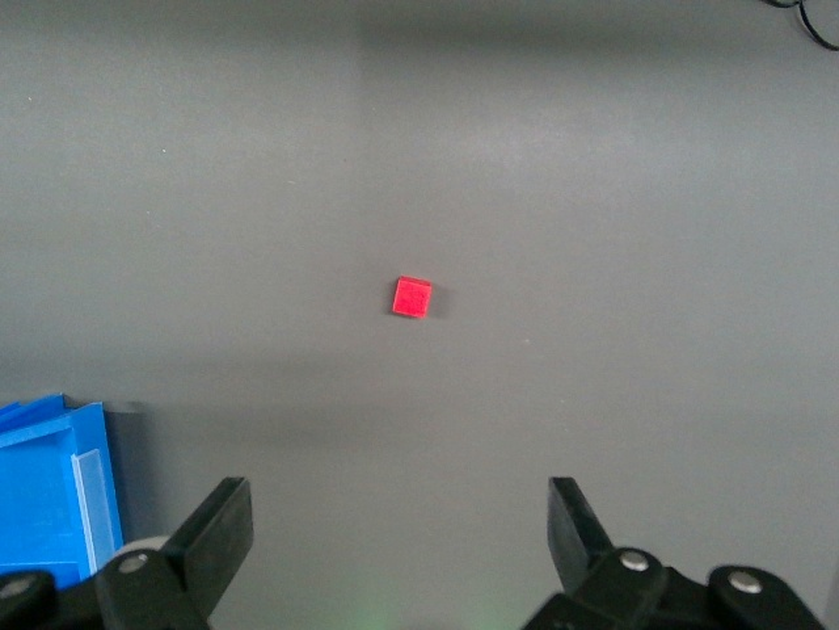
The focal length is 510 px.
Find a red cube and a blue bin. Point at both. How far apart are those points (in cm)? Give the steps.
Red cube: pixel (412, 298), depth ≈ 57.6 cm
Blue bin: pixel (59, 517), depth ≈ 59.0 cm
Gap across the image ≈ 48.7 cm
Depth gap = 59.0 − 57.6 = 1.4 cm
Distance = √(gap across the image² + depth gap²) = √(48.7² + 1.4²) = 48.7 cm
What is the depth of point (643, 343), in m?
0.609
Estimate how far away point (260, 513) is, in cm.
64.6
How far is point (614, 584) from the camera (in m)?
0.097
